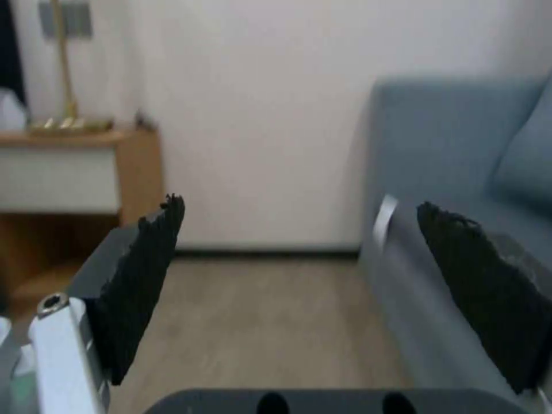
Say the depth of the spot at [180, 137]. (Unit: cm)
113.0

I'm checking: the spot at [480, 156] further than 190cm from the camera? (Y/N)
N

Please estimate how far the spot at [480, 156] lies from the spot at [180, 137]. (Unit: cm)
111.6

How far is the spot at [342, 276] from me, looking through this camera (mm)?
1142

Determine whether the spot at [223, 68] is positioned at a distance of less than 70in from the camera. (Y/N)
Y

